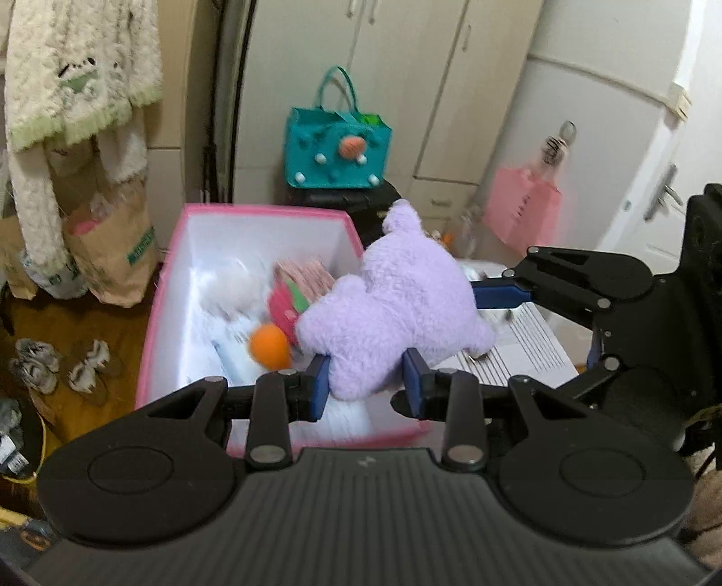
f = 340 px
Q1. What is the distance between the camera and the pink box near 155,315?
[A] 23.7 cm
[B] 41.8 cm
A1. [A]

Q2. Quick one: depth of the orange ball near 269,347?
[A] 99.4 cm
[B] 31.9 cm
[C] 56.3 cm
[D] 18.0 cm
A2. [B]

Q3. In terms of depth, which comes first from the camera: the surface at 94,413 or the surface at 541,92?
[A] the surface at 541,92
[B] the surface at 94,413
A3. [B]

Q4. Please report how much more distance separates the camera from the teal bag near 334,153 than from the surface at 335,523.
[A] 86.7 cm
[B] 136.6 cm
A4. [A]

